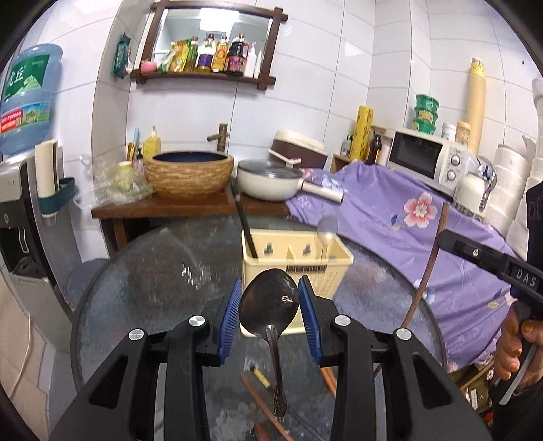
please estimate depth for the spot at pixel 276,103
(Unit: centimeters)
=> 103.5 centimeters.
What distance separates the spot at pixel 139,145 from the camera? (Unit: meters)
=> 0.888 meters.
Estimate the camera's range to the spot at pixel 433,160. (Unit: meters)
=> 0.712 meters.
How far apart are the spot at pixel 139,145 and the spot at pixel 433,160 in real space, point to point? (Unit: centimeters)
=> 147.8 centimeters.
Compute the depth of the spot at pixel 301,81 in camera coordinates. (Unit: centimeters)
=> 100.2 centimeters.
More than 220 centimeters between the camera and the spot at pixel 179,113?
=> No.
